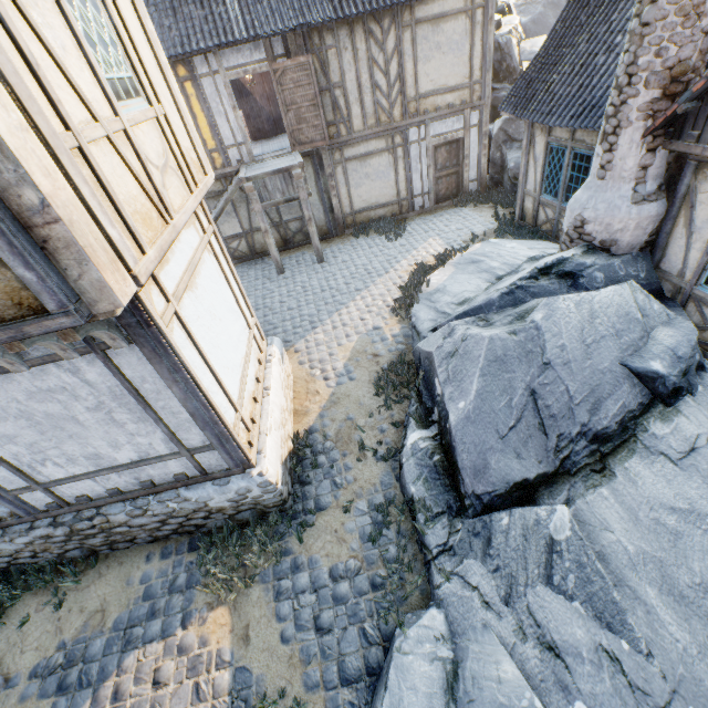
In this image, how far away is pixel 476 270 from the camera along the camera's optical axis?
29.3 ft

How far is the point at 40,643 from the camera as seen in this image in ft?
15.5

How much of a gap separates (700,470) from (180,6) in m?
14.7

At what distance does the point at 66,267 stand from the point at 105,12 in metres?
2.93

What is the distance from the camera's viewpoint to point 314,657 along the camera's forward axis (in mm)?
4078

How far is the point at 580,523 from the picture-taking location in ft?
14.3

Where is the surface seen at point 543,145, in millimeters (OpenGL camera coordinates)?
(4932, 5421, -9203)

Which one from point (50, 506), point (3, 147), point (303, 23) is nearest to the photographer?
point (3, 147)

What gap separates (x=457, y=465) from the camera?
4.88m

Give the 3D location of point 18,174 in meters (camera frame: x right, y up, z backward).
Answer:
(-1.97, 1.06, -2.08)

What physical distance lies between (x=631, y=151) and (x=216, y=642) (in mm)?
9333

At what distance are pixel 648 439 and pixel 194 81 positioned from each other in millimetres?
13219

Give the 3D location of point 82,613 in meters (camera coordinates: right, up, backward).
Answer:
(-3.78, -3.61, -4.93)

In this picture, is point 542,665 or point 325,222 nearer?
point 542,665

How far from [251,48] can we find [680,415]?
42.0 ft

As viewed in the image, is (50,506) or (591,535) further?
(50,506)

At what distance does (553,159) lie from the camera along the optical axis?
901cm

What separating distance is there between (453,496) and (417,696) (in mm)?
2152

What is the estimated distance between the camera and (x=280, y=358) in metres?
7.04

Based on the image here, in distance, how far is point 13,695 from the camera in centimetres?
436

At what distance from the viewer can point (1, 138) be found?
197 cm

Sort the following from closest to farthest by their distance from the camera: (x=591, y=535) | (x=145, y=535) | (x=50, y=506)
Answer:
1. (x=591, y=535)
2. (x=50, y=506)
3. (x=145, y=535)

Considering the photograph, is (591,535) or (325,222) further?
(325,222)
